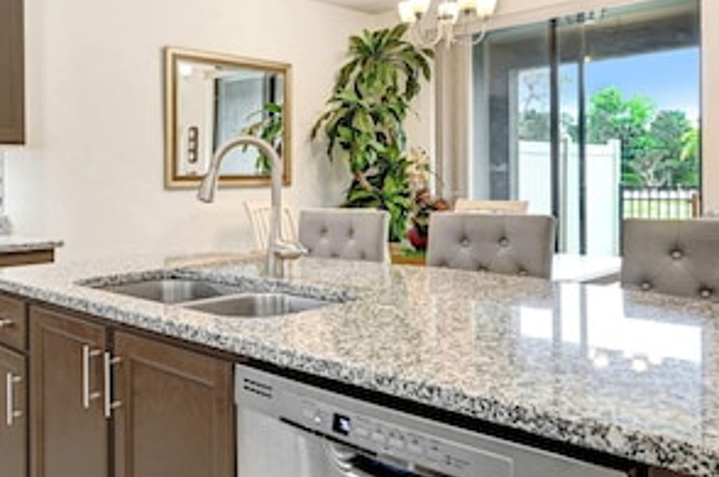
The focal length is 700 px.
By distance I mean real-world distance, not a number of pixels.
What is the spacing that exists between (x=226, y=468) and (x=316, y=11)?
4.46m

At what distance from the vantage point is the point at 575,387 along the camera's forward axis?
1123 mm

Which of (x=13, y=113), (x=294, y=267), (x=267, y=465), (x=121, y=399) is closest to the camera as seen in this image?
(x=267, y=465)

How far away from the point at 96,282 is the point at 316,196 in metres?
3.59

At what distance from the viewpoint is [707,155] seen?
4585 millimetres

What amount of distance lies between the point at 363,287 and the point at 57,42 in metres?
2.58

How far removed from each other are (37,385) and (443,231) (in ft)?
5.13

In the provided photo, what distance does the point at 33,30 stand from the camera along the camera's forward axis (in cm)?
344

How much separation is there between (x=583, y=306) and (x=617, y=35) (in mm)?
3819

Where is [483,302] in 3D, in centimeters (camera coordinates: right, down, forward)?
(28, 15, 184)

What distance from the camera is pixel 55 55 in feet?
11.6

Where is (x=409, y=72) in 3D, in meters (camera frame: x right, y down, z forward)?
(0.34, -1.26, 5.38)

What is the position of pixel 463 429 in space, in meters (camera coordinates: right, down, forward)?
(0.13, 0.27, 1.10)

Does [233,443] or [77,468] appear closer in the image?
[233,443]

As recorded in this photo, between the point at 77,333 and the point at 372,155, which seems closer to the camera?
the point at 77,333

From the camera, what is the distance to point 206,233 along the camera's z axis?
4578 mm

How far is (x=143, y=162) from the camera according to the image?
4072mm

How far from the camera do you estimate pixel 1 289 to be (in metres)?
2.00

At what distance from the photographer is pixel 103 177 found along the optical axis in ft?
12.7

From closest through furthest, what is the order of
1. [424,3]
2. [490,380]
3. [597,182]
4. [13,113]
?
[490,380] → [13,113] → [424,3] → [597,182]

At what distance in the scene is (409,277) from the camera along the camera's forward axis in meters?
2.22

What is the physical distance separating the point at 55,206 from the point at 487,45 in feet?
11.6

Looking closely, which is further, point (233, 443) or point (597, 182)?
point (597, 182)
